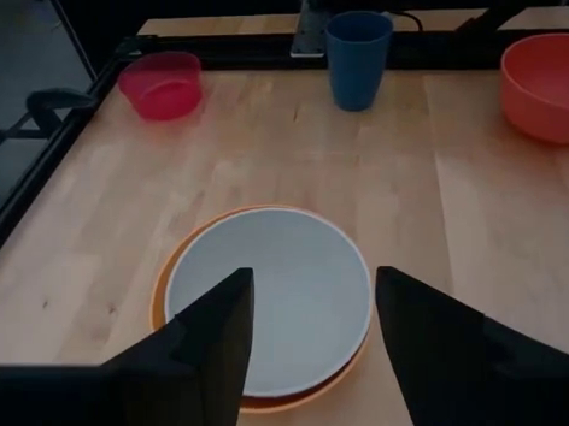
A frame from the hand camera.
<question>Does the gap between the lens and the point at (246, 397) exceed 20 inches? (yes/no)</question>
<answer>No.</answer>
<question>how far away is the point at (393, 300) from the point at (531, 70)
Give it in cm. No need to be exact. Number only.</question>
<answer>53</answer>
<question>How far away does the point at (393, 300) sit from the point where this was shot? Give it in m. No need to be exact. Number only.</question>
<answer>0.09</answer>
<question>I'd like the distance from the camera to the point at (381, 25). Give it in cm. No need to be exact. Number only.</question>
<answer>47</answer>
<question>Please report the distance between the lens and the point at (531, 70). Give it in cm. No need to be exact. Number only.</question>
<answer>49</answer>
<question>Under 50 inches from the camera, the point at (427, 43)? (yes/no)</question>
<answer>Yes.</answer>
